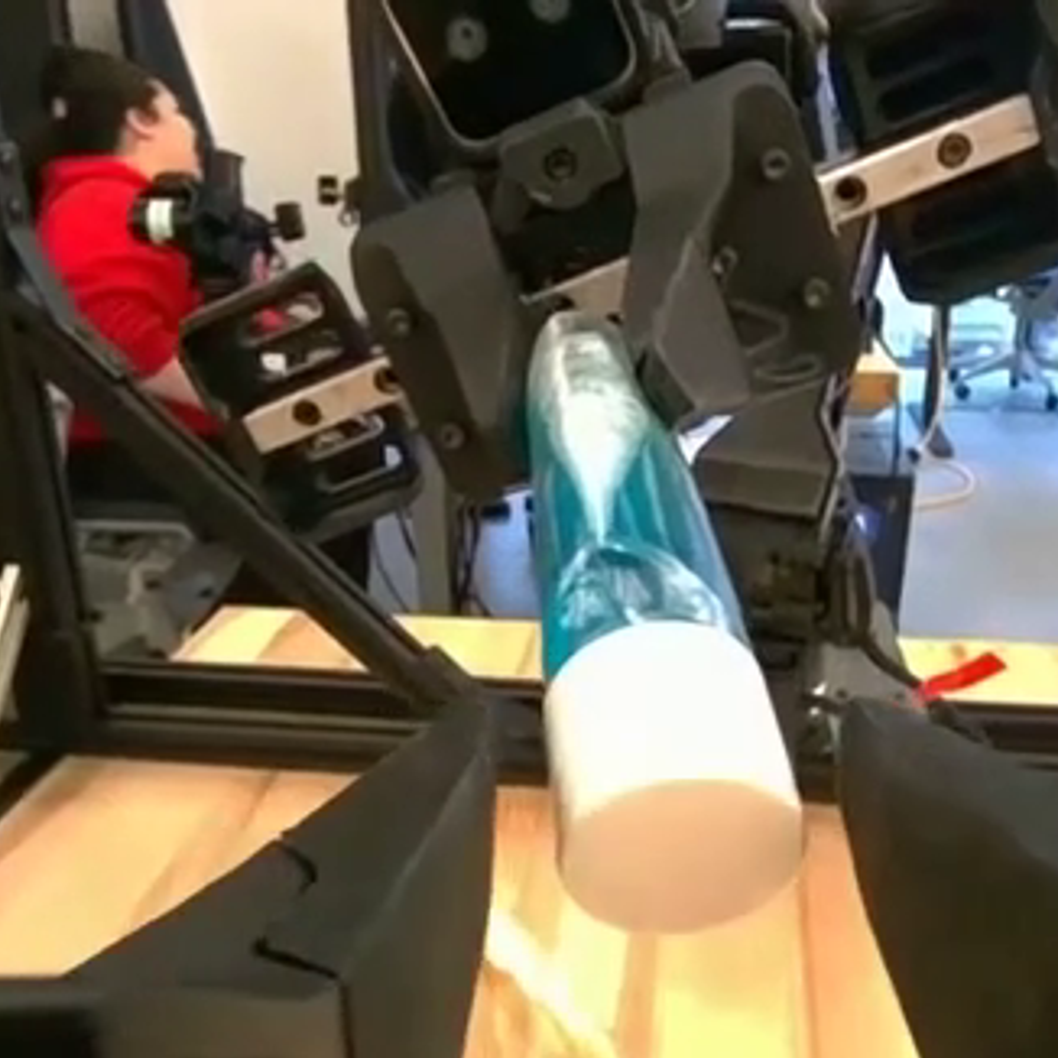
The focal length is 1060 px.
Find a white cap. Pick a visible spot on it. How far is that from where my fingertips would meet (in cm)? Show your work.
Where the fingertips would meet: pixel (691, 755), depth ≈ 10.9 cm
White cap: pixel (670, 757), depth ≈ 8.6 cm
Ahead = object depth - fingertip depth = 8.6 - 10.9 = -2.3 cm
Right of the fingertips ≈ -0.4 cm
Down from the fingertips ≈ -0.4 cm
Distance = √(ahead² + right² + down²) = √((-2.3)² + (-0.4)² + (-0.4)²) = 2.4 cm
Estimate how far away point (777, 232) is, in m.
0.19
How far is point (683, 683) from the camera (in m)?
0.09
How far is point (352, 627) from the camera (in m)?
0.50
